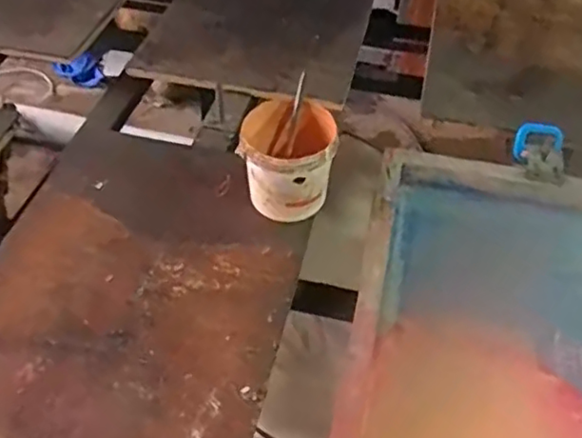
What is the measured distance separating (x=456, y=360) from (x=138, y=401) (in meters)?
0.387

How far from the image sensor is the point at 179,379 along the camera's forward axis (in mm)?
694

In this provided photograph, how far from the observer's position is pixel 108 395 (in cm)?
68.3

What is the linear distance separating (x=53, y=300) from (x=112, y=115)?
1.629ft

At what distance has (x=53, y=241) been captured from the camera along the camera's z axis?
2.711 feet

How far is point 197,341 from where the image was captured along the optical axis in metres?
0.728

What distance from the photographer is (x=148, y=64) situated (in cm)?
114.4

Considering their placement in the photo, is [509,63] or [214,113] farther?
[509,63]

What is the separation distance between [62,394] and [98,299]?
130mm

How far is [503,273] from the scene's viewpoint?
82.9 centimetres

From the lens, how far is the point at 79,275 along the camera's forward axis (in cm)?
79.4

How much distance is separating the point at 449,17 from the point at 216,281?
804 mm

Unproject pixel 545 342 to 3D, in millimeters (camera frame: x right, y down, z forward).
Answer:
(317, 153, 758)

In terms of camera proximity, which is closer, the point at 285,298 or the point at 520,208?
the point at 285,298

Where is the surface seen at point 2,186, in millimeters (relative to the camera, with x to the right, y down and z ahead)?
(-1014, -115, 2140)

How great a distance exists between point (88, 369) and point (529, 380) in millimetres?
517

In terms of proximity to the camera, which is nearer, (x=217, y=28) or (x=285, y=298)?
(x=285, y=298)

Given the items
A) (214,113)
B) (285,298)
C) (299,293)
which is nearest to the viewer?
(285,298)

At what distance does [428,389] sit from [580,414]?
170 millimetres

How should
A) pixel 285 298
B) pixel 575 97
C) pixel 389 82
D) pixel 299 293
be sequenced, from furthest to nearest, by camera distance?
pixel 389 82, pixel 575 97, pixel 299 293, pixel 285 298

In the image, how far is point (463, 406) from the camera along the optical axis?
73.3 centimetres

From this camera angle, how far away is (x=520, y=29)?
48.85 inches

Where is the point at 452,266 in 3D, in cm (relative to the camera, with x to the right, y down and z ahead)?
(22.3, 6.5, 84.2)
